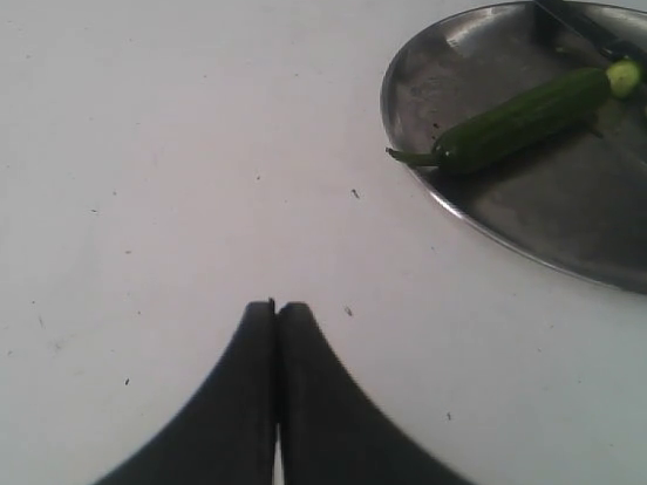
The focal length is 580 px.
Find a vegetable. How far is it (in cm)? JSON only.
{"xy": [549, 108], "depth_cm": 34.1}
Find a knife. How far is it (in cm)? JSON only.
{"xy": [614, 47], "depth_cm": 39.7}
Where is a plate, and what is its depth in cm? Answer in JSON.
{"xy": [565, 202], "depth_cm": 31.7}
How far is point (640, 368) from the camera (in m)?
0.246
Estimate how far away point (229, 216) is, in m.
0.318
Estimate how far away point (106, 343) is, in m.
0.261
